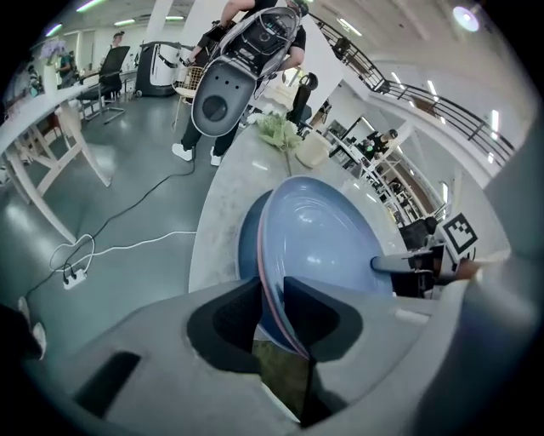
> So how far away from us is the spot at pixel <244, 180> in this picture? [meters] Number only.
0.229
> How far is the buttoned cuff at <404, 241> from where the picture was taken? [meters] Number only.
not visible
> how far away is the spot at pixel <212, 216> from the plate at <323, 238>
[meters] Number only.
0.157
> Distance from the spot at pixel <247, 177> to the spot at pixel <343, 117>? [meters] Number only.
6.930
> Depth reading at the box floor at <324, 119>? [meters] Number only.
not in this picture
